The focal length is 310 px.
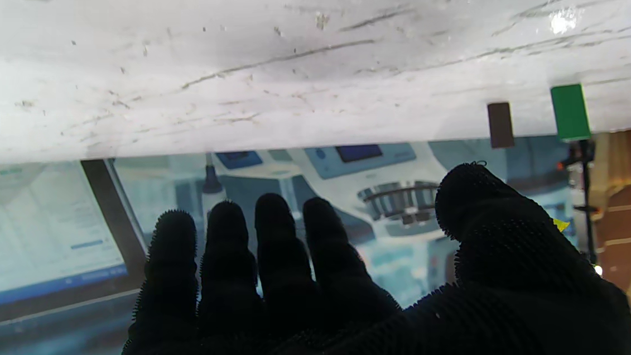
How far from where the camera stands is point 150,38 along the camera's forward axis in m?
0.11

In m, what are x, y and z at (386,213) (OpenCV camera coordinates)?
(0.187, 0.094, 0.804)

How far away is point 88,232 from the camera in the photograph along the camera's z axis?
1.749ft

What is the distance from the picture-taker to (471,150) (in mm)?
936

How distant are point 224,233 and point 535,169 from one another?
1.10 meters

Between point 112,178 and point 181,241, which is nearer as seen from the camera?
point 181,241

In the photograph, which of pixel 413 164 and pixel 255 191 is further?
pixel 413 164

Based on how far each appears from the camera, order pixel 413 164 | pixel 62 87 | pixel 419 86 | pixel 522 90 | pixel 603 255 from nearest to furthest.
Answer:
pixel 62 87 < pixel 419 86 < pixel 522 90 < pixel 413 164 < pixel 603 255

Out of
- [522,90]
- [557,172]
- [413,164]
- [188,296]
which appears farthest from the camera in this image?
[557,172]

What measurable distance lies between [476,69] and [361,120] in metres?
0.13

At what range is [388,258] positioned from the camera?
2.572 feet

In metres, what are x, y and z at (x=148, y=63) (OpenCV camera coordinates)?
(-0.072, -0.049, 0.130)

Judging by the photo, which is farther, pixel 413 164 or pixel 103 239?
pixel 413 164

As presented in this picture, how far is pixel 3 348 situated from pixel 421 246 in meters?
0.86

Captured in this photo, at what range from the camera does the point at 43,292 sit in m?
0.50

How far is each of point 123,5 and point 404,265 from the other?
2.688 feet

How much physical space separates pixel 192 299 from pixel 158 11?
96mm

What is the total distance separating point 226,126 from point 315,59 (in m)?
0.15

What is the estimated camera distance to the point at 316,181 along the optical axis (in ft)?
2.42

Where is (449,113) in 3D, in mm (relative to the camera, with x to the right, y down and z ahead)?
(140, -66, 316)

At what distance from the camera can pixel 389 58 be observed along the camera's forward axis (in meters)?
0.15

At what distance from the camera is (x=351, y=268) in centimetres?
10.9

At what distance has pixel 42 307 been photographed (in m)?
0.49
